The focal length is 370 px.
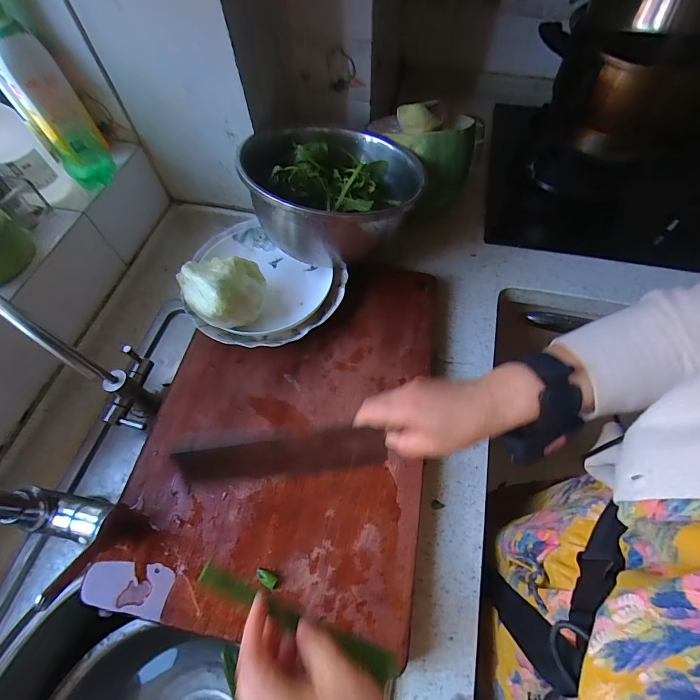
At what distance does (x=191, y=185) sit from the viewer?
63.4 centimetres

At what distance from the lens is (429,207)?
0.63 meters

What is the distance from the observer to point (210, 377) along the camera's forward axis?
506 millimetres

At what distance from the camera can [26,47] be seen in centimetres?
44.2

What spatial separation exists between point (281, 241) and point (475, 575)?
0.46 m

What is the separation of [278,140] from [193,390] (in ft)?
1.23

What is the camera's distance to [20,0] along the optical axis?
0.43 meters

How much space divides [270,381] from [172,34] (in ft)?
1.39

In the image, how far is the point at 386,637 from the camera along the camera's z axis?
0.36 m

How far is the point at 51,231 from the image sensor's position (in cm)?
50.1

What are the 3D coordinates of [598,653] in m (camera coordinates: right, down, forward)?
(0.144, 0.176, 0.218)

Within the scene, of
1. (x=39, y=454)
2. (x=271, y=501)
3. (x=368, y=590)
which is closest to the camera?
(x=368, y=590)

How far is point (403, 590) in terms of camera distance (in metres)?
0.38

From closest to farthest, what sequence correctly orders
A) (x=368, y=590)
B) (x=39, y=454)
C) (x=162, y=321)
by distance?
(x=368, y=590)
(x=39, y=454)
(x=162, y=321)

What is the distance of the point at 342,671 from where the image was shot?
0.779 ft

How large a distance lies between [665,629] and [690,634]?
10 mm

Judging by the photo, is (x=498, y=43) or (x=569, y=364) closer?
(x=569, y=364)

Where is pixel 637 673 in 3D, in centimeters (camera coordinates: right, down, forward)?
(15.3, 17.1, 19.9)

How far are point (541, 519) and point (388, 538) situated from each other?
0.524 feet

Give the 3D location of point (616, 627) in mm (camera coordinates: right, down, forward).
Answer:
(152, 159, 214)

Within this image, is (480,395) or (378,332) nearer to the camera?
(480,395)

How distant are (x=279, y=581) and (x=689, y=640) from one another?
1.077 feet
